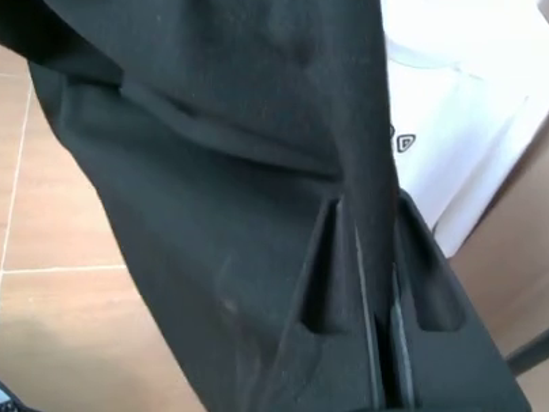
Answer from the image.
the spot at pixel (458, 61) distance from lens (inches) = 20.7
straight-line distance the spot at pixel (105, 380) to the spot at pixel (12, 109) (inches) = 38.4
the spot at pixel (25, 332) distance from viewpoint (inches) = 44.1
the spot at pixel (468, 231)/the spot at pixel (59, 208) farther from lens = spot at pixel (59, 208)
3D dist the spot at pixel (458, 61) to the spot at pixel (25, 332) (inches) = 44.2
